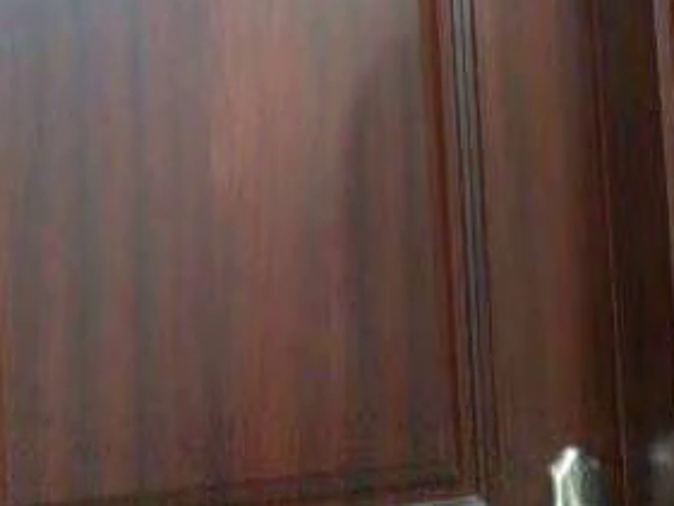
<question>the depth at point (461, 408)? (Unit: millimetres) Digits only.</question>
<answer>643</answer>
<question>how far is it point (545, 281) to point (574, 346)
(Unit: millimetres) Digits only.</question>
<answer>48</answer>
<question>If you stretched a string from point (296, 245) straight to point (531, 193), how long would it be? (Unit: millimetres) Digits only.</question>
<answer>205</answer>
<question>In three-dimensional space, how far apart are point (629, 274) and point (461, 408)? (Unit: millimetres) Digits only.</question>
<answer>161</answer>
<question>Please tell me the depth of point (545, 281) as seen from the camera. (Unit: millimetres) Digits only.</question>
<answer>664</answer>
